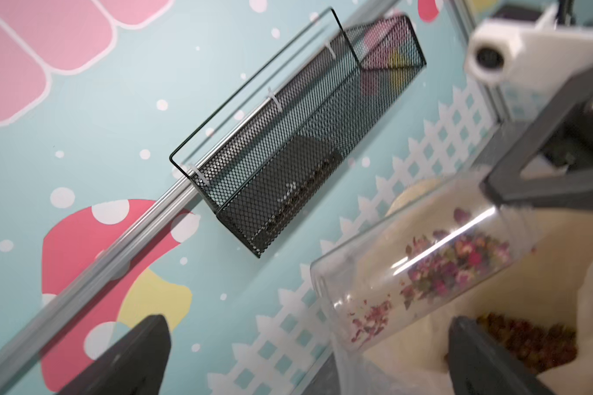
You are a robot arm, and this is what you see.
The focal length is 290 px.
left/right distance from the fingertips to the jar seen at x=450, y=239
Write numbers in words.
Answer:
Right: three inches
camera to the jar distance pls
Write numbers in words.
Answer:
Six inches
